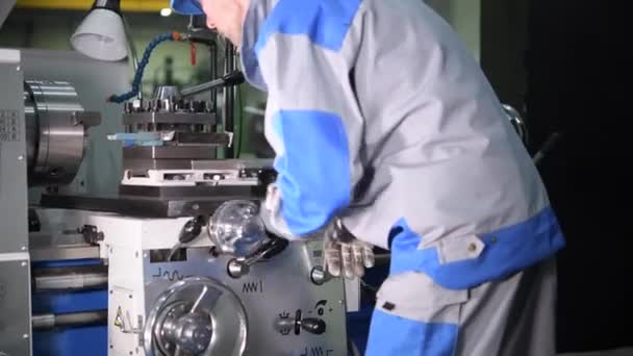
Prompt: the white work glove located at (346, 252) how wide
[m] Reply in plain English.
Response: To fit around the white work glove located at (346, 252), the fingers should spread 0.10m.

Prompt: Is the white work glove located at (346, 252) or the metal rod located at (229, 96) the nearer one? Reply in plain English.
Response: For the white work glove located at (346, 252) versus the metal rod located at (229, 96), closer to the camera is the white work glove.

